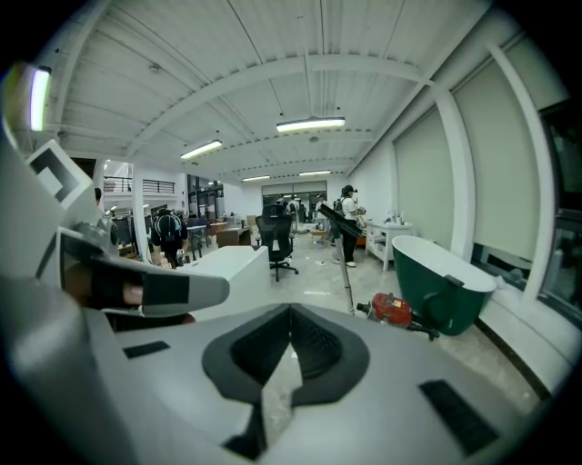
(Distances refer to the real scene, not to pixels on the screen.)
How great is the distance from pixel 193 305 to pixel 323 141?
3.668 m

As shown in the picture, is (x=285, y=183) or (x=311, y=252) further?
(x=285, y=183)

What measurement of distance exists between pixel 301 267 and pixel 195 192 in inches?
189.56

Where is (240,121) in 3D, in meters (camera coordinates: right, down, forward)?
(-1.005, -2.207, 2.155)

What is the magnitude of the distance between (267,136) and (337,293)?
3.567 m

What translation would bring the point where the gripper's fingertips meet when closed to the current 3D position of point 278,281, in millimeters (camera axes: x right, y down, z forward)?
(-193, 677, 1903)

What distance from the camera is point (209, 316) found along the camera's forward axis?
0.699 metres

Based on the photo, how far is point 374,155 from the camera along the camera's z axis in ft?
10.215

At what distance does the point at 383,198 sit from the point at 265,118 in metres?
3.127

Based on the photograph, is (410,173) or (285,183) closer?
(410,173)

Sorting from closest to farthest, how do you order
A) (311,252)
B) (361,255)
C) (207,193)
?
1. (361,255)
2. (311,252)
3. (207,193)

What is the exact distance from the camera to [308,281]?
2.000 meters

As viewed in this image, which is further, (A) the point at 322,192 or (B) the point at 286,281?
(A) the point at 322,192

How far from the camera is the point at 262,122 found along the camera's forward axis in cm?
228.0

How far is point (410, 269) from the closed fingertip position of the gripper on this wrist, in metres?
1.579

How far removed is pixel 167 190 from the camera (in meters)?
4.041

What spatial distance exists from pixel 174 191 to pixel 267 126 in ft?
14.530

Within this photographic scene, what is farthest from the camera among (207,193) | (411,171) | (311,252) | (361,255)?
(207,193)

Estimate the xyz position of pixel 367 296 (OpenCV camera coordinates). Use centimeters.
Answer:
(92.5, 76.7, 147.1)

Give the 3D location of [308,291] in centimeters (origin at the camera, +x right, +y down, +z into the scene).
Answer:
(21.9, 76.2, 171.2)

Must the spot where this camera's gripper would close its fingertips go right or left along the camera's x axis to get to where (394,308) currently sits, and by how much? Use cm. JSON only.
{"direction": "right", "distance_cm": 66.4}

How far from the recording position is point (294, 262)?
2.750 meters

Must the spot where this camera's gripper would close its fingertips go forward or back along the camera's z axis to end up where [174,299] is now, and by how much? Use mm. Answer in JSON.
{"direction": "back", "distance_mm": 32}

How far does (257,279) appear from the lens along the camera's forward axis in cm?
149.4

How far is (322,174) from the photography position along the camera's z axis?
4.911 metres

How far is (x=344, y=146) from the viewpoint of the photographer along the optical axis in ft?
11.609

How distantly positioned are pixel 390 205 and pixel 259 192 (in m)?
4.150
